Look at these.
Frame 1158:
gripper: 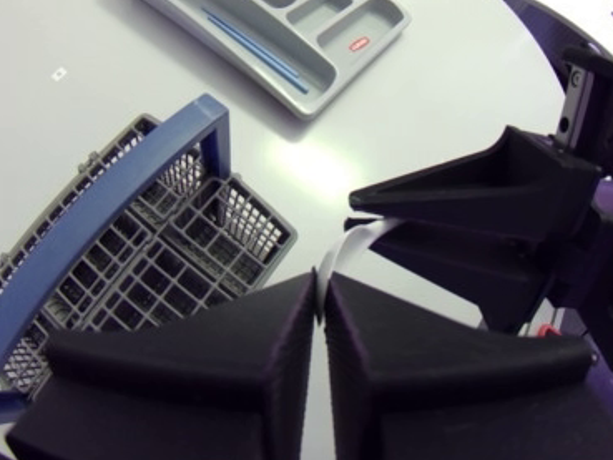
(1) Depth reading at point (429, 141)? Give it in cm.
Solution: 46.8 centimetres.
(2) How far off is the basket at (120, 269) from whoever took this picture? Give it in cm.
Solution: 21.8 centimetres.
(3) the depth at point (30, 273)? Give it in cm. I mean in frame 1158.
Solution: 11.9 centimetres.
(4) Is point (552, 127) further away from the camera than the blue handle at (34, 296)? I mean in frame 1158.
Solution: Yes.
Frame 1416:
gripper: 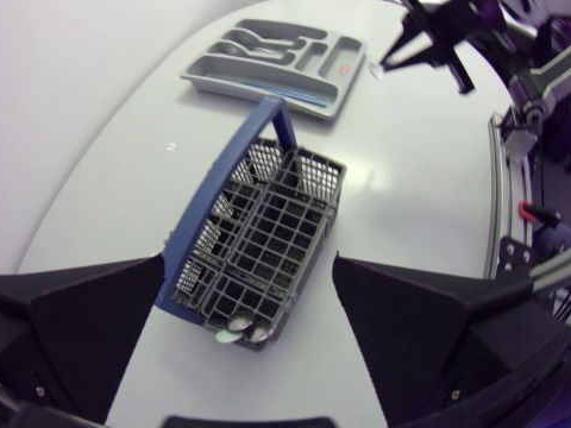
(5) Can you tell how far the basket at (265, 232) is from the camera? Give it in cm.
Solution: 28.4 centimetres.
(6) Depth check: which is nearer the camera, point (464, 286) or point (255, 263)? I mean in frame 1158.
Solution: Point (464, 286).
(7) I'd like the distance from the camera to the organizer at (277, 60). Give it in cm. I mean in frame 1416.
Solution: 54.0 centimetres.
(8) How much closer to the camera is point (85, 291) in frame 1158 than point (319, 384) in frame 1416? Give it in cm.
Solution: 9.8 centimetres.
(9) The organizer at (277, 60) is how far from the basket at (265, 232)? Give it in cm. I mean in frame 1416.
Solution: 44.7 centimetres.
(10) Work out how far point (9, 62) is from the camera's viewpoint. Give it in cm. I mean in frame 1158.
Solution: 34.6 centimetres.
